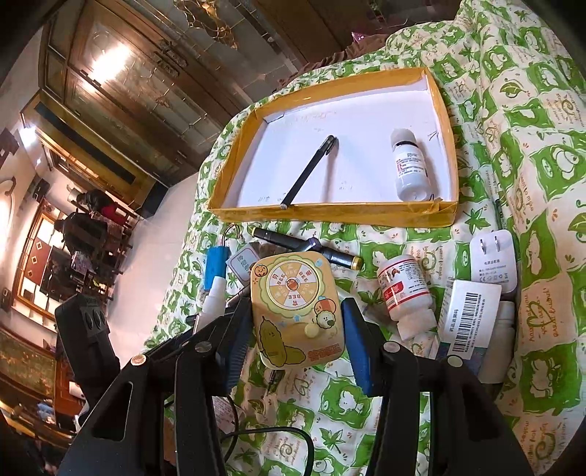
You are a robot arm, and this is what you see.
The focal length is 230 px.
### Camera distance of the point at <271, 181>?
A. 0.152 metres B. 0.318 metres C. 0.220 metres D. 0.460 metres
B.

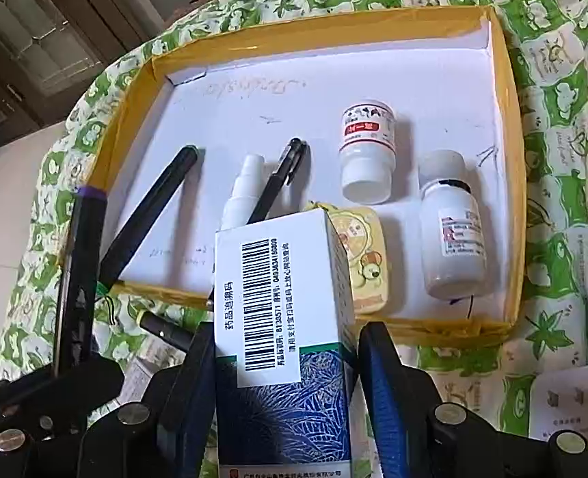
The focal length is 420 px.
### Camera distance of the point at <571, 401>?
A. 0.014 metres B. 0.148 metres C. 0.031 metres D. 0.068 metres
B.

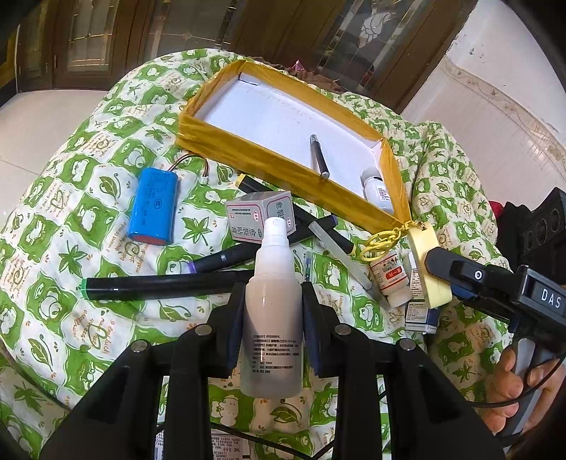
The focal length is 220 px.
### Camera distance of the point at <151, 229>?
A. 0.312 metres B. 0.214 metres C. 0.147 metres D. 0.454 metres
C.

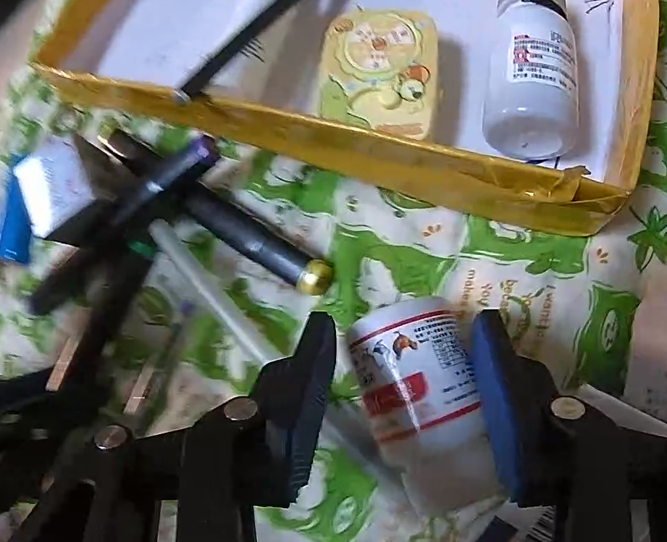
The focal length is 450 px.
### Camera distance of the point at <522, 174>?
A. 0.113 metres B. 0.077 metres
A.

